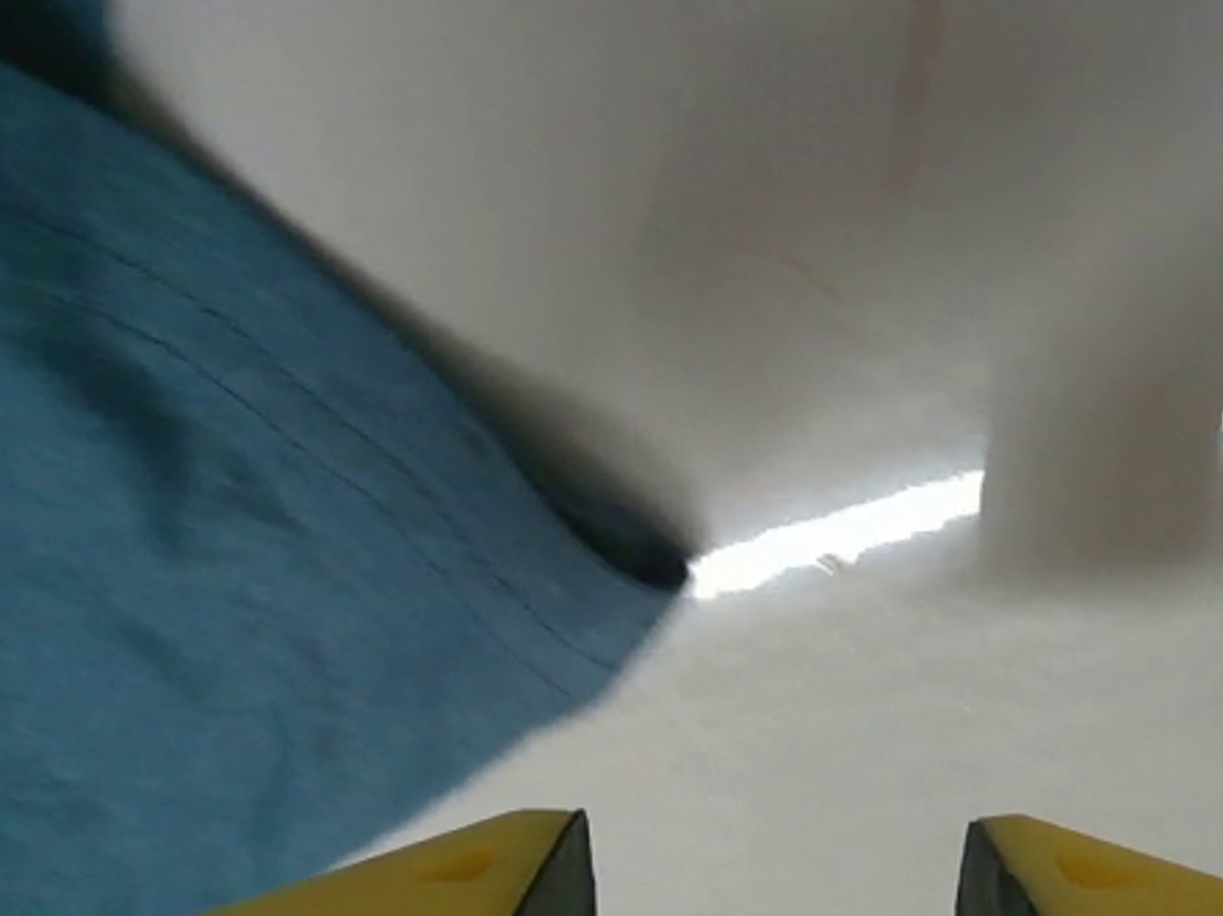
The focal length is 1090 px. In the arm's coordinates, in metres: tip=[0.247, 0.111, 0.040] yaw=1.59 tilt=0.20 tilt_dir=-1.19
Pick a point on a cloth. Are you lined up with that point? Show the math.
Cloth: at (128, 480)
Going straight down, the gripper lands at: (824, 656)
Gap right in the picture ≈ -0.079 m
Gap up in the picture ≈ 0.016 m
Picture right, in the arm's axes = (cos(yaw), sin(yaw)) = (cos(1.59), sin(1.59)) = (-0.019, 1.000)
Picture up, in the arm's axes = (-sin(yaw), cos(yaw)) = (-1.000, -0.019)
Move = gap right * picture right + gap up * picture up = -0.079 * (-0.019, 1.000) + 0.016 * (-1.000, -0.019) = (-0.014, -0.079) m
Target = tip + move = (0.247, 0.111) + (-0.014, -0.079) = (0.233, 0.032) m
Distance to move = sqrt((-0.014)^2 + (-0.079)^2) = 0.080 m
Lined up (within 0.02 m)? 0.080 >= 0.02, so no
